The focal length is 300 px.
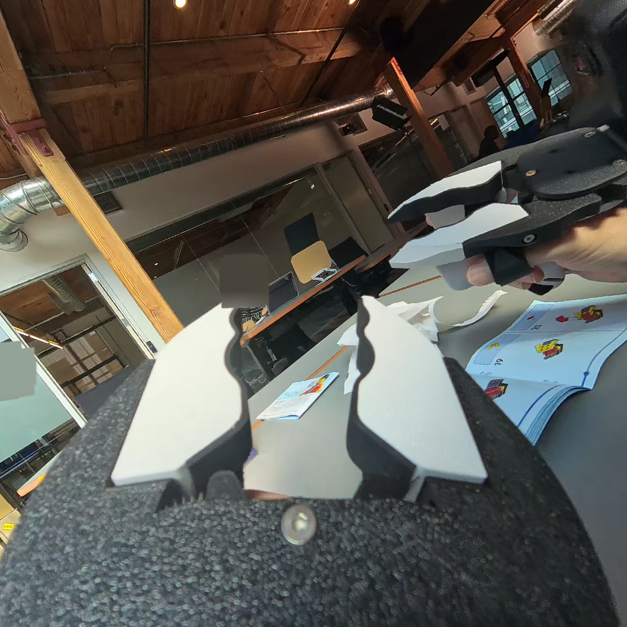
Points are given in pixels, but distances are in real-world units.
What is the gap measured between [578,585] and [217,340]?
0.307ft

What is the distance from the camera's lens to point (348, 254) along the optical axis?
12.634ft

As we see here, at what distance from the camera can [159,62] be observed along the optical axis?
2.801 metres

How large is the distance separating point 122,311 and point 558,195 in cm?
401.5

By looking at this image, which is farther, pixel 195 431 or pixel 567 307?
pixel 567 307

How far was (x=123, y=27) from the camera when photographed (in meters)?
2.513

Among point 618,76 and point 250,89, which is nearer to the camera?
point 618,76

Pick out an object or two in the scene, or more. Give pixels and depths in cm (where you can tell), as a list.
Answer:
- open instruction booklet (559,353): 24.5 cm
- grey counter (578,464): 16.7 cm
- small leaflet (299,395)

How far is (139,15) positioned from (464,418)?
384.1cm

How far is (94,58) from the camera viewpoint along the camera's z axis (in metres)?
2.506

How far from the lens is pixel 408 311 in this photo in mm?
422

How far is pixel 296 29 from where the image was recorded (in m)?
3.724

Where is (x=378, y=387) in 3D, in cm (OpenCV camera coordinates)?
(1.8, 2.0, 8.1)

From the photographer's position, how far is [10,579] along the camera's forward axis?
0.043m

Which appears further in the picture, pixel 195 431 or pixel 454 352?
pixel 454 352

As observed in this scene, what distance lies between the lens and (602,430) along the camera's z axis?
17.7 cm

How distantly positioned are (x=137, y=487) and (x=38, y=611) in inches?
0.74

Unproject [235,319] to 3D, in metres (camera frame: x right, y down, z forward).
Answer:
(-0.030, 0.002, 0.112)
